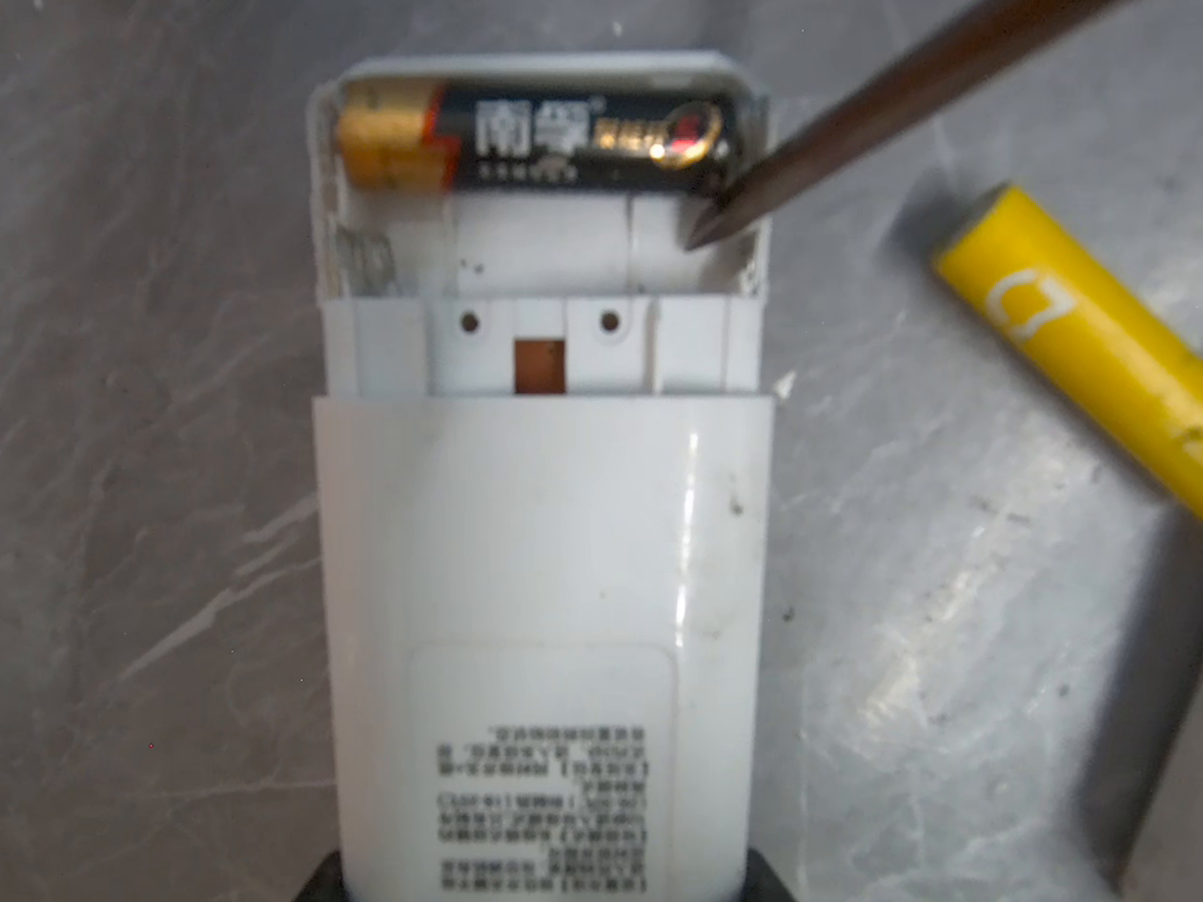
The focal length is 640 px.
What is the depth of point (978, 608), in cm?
8.4
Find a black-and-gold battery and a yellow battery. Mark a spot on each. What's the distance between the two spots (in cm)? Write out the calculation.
Black-and-gold battery: at (424, 133), depth ≈ 6.9 cm
Yellow battery: at (1173, 411), depth ≈ 6.8 cm
Difference across the image ≈ 8.4 cm
Depth difference = 6.9 − 6.8 = 0.1 cm
Distance = √(difference across the image² + depth difference²) = √(8.4² + 0.1²) = 8.4 cm
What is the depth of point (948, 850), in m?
0.09
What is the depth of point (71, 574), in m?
0.12
